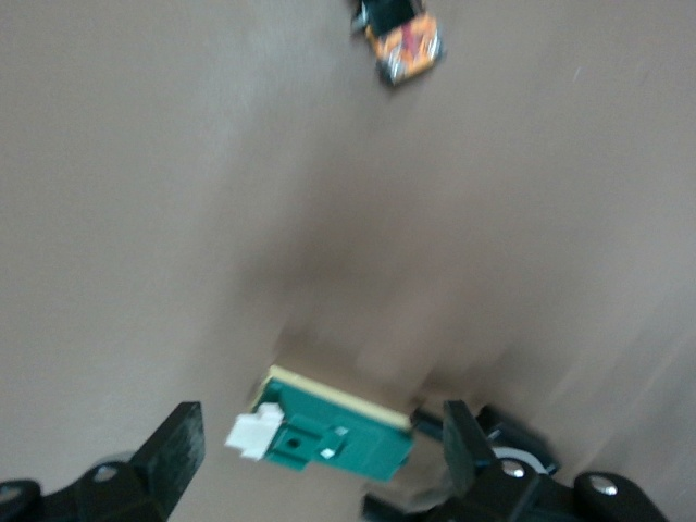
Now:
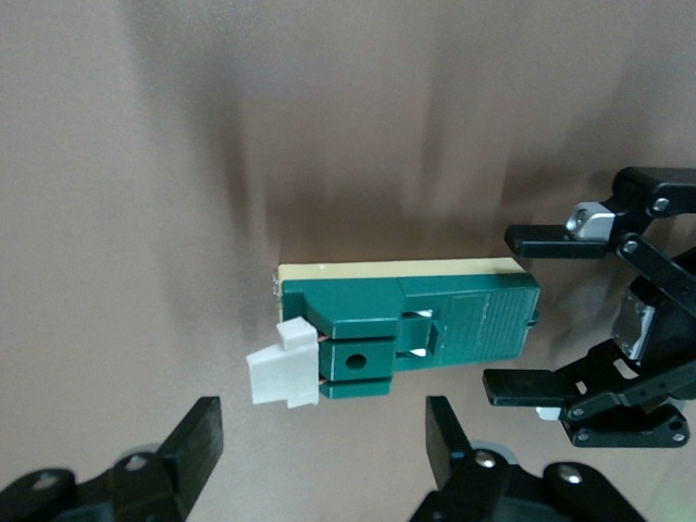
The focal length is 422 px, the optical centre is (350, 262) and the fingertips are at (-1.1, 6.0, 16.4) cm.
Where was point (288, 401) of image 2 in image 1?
[244, 451]
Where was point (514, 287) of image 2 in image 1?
[399, 437]
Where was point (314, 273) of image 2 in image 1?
[290, 378]
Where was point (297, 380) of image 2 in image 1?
[256, 440]
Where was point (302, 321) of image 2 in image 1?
[278, 406]
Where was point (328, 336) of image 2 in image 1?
[286, 422]
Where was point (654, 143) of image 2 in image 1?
[508, 393]
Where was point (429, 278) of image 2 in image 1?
[353, 410]
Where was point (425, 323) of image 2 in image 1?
[340, 436]
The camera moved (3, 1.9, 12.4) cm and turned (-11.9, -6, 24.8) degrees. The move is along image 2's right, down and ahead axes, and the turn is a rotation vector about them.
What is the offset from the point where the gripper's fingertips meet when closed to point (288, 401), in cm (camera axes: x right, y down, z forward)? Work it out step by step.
Same point in image 1: (244, 451)
Lens distortion: small
Corrected for the turn = (244, 451) rotated by (11.9, 6, -24.8) degrees = (358, 369)
Disparity in x = 358 - 288 = 70 px
Pixels from centre = 358 - 350 = 8 px
Depth = (focal length * move right - pixels from centre * move ahead) / disparity = (422 * 3 - 8 * 12.4) / 70 = (1266 - 99.2) / 70 = 1166.8 / 70 = 16.7 cm
Right of the camera = (x - centre x) * depth / focal length = (288 - 350) * 16.7 / 422 = -2.5 cm
Down from the camera = (y - centre y) * depth / focal length = (401 - 262) * 16.7 / 422 = 5.5 cm
From the fingertips = (right, down, depth) - fingertips = (-2.5, 5.5, 16.7) - (-1.1, 6.0, 16.4) = (-1.4, -0.5, 0.3) cm
Between the fingers? yes
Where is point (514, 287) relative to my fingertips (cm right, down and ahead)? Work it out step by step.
Same point in image 1: (399, 437)
Lens distortion: small
Corrected for the turn = (399, 437) rotated by (11.9, 6, -24.8) degrees = (489, 303)
Disparity in x = 489 - 514 = -25 px
Pixels from centre = 489 - 350 = 139 px
Depth = (focal length * move right - pixels from centre * move ahead) / disparity = (422 * 3 - 139 * 12.4) / (-25) = (1266 - 1723.6) / (-25) = -457.6 / (-25) = 18.3 cm
Right of the camera = (x - centre x) * depth / focal length = (514 - 350) * 18.3 / 422 = 7.1 cm
Down from the camera = (y - centre y) * depth / focal length = (287 - 262) * 18.3 / 422 = 1.1 cm
From the fingertips = (right, down, depth) - fingertips = (7.1, 1.1, 18.3) - (-1.1, 6.0, 16.4) = (8.2, -4.9, 1.9) cm
Between the fingers? no
